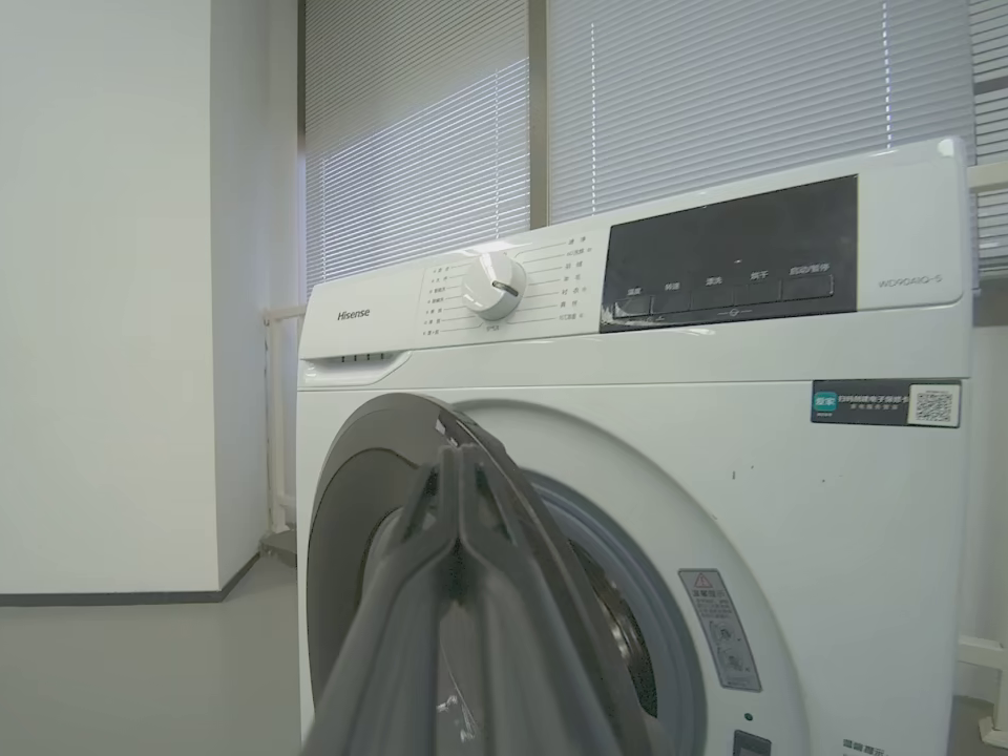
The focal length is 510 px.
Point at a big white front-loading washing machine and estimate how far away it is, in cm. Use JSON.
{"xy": [698, 344], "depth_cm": 31.4}
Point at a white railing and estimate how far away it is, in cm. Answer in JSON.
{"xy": [998, 652], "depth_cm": 70.4}
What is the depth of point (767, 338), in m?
0.291
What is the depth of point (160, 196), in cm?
137.7
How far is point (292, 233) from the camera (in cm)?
175.9
